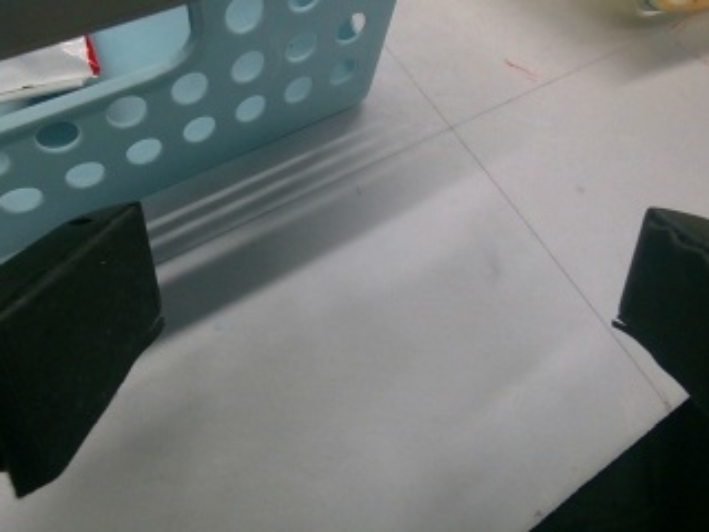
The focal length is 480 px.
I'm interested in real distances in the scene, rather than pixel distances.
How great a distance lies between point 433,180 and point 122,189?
0.092 metres

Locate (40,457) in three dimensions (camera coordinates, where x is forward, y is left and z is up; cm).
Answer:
(6.1, 4.0, -2.4)

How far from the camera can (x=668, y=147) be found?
0.570 ft

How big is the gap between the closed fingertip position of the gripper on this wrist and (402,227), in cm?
4.2

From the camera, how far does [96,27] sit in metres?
0.073

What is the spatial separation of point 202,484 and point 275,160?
94 millimetres

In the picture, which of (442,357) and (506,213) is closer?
(442,357)

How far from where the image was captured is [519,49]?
184 millimetres

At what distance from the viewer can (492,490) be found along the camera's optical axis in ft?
0.398

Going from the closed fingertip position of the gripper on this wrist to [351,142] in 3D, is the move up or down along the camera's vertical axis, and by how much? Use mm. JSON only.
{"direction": "up", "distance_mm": 36}

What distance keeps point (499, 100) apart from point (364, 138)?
0.054 metres

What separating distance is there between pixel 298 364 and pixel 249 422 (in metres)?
0.019

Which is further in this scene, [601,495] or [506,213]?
[506,213]

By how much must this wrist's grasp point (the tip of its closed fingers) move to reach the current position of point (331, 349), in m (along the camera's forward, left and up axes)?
(0.023, 0.012, -0.027)

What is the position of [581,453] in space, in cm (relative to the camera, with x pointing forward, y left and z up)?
(12.7, -6.1, -5.0)

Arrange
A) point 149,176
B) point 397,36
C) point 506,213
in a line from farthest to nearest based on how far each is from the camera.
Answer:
point 397,36
point 506,213
point 149,176

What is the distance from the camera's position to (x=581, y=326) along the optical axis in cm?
14.2

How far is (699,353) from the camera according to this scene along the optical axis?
0.234ft

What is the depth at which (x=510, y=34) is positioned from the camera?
0.187 meters

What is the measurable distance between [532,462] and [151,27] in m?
0.179

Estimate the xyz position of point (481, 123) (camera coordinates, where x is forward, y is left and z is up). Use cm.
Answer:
(16.8, -4.5, 5.0)

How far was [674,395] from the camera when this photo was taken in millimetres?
137

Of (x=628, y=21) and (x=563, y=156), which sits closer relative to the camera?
(x=563, y=156)

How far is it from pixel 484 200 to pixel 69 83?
0.127 metres

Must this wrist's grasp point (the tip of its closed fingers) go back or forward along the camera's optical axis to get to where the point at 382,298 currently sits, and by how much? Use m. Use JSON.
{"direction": "forward", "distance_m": 0.031}

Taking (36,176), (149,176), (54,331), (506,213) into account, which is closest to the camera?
(54,331)

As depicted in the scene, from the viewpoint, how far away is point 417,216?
15.0 cm
